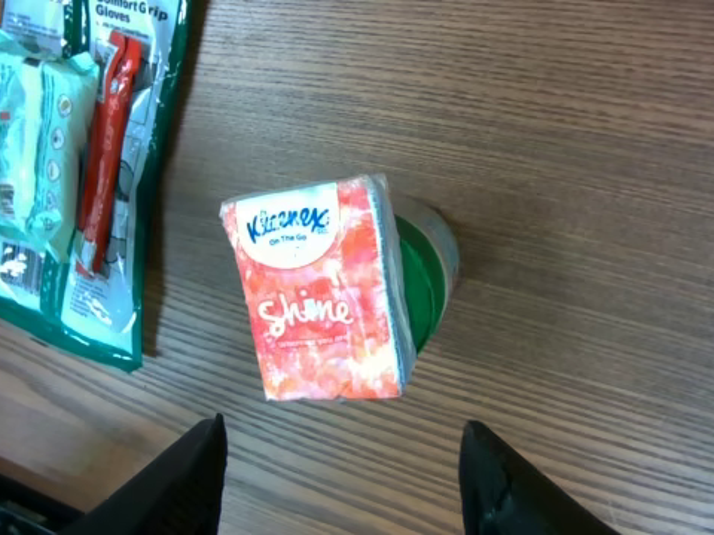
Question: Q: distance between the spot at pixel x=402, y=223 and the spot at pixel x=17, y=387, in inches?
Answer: 14.8

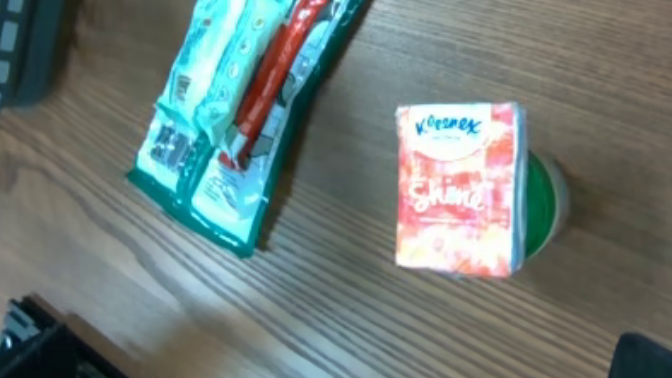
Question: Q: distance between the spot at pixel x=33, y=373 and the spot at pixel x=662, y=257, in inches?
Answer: 12.1

